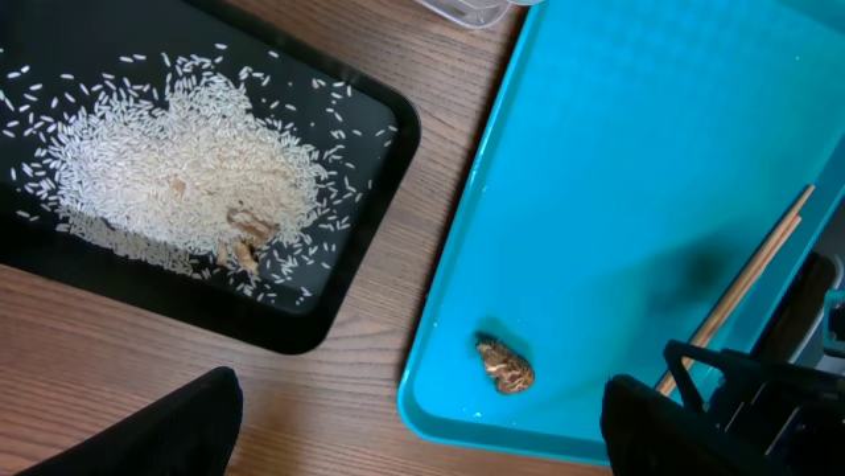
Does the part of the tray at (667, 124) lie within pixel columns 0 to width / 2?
no
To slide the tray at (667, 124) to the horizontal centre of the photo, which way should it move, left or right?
left
